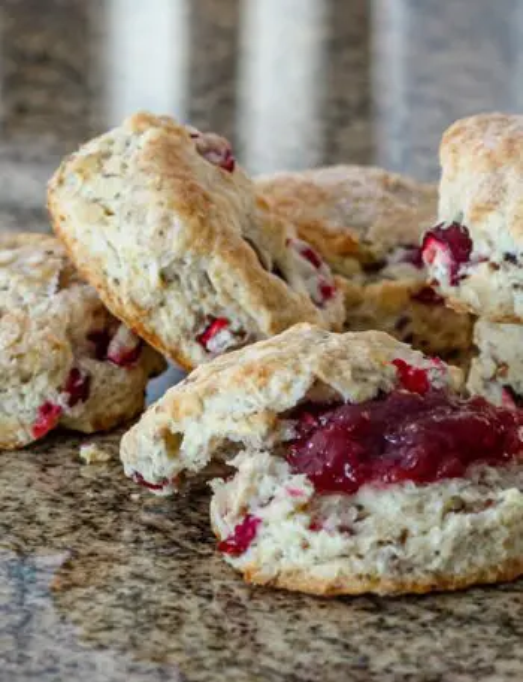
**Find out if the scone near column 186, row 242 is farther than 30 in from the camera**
No

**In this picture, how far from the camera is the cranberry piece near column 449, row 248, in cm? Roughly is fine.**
42 cm

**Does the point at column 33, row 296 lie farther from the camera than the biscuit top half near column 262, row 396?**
Yes

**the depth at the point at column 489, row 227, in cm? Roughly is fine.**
41 cm

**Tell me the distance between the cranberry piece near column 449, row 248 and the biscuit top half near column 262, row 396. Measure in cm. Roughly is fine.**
7 cm

